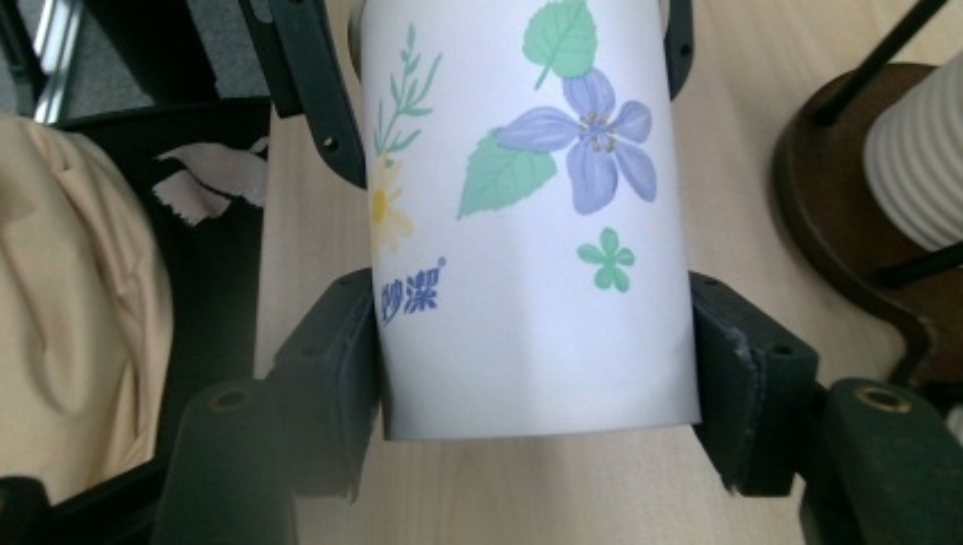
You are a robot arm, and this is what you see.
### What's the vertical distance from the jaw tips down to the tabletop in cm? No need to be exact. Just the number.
6

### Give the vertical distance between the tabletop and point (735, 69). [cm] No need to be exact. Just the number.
0

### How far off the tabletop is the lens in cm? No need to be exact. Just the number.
17

